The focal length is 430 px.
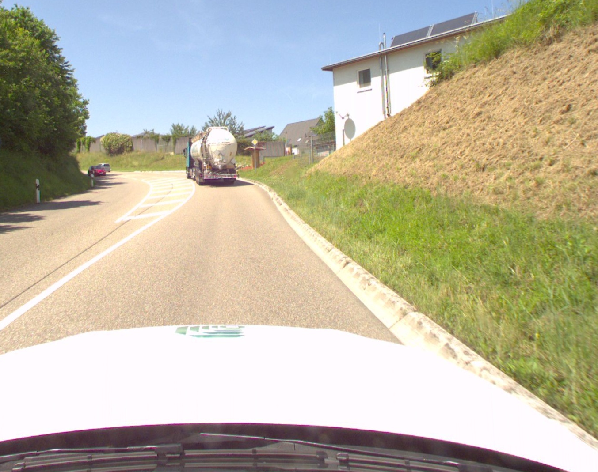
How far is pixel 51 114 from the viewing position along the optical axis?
2543 centimetres

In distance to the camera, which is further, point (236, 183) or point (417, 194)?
point (236, 183)

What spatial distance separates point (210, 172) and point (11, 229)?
1757cm

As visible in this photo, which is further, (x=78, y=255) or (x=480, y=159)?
(x=480, y=159)

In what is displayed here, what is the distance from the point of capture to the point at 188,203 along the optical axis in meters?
17.2

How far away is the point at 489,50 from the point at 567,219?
7.83 meters

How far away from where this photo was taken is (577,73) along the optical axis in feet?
26.1

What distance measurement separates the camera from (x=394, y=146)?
40.3 feet

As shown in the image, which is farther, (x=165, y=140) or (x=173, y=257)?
(x=165, y=140)

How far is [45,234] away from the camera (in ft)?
29.8

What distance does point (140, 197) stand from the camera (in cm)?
2008

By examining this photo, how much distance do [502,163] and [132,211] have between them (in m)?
10.8

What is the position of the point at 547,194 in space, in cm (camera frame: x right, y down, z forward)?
(299, -58, 620)

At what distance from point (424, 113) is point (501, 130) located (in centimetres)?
440

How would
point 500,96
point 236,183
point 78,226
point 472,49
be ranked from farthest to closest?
point 236,183 → point 472,49 → point 78,226 → point 500,96

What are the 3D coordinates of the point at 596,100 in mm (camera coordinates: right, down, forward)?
(4125, -1993, 7017)

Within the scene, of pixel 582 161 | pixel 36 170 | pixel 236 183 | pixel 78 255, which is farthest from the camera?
pixel 236 183

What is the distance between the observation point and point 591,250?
15.5 ft

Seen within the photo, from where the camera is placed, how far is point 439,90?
12936 mm

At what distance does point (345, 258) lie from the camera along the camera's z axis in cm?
674

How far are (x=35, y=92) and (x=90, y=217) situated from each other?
17.5m

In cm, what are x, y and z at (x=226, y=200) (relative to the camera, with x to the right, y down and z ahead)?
(-321, -149, 1828)

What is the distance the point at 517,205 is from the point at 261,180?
24.3m
